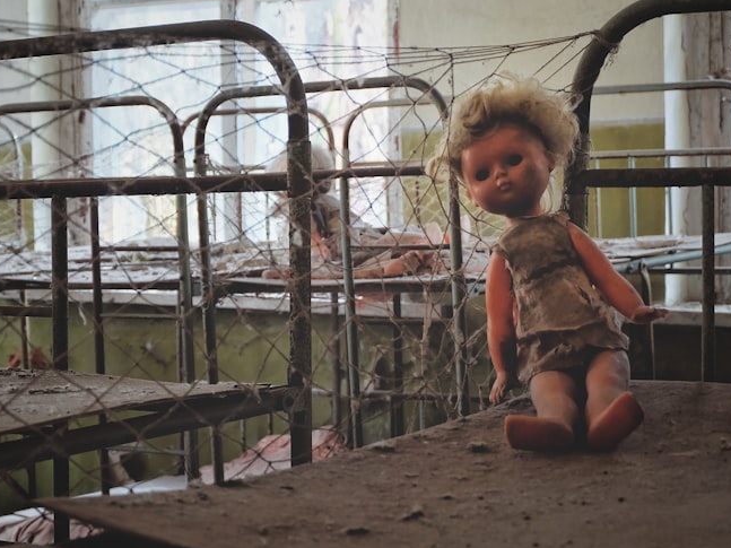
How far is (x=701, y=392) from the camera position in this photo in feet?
5.51

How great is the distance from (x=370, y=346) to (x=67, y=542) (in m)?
3.43

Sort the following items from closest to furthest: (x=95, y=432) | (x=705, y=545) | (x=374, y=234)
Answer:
1. (x=705, y=545)
2. (x=95, y=432)
3. (x=374, y=234)

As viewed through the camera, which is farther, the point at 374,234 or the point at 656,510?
the point at 374,234

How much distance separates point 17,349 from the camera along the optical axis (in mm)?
5571

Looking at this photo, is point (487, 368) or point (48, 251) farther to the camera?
point (48, 251)

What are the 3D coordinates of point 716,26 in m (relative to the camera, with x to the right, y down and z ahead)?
(1.40, -0.99, 4.16)

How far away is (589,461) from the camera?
1.33 m

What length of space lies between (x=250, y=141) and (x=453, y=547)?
179 inches

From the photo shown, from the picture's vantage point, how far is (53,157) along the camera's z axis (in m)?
5.62

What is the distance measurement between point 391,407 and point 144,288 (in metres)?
1.19

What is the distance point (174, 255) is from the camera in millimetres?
4665

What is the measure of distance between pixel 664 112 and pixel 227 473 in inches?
91.3

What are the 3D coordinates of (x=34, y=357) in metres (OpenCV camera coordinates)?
(-1.61, 0.41, 5.03)

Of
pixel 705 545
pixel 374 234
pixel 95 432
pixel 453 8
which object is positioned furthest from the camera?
pixel 453 8

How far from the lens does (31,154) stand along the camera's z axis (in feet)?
19.2

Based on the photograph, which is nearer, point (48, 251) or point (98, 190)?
point (98, 190)

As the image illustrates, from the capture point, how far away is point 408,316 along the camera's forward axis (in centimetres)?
424

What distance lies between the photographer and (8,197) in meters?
1.89

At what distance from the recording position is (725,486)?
47.8 inches

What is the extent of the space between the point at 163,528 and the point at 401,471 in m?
0.37

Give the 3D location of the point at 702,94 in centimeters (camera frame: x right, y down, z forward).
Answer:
(136, -73, 421)

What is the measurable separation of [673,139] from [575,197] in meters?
2.69
